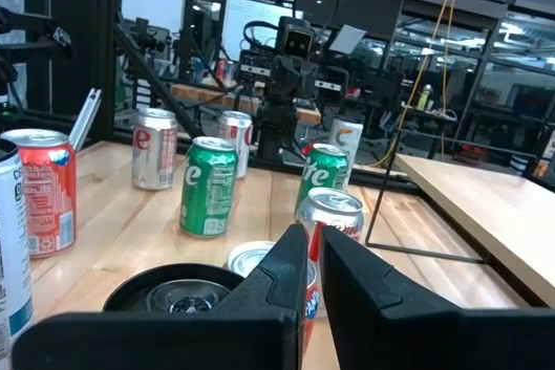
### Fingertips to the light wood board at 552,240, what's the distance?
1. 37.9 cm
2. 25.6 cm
2. 25.6 cm

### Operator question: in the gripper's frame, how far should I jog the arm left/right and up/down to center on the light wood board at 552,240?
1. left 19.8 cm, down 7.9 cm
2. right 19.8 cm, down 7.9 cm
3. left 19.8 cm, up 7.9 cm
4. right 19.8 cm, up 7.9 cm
2. right 19.8 cm, down 7.9 cm

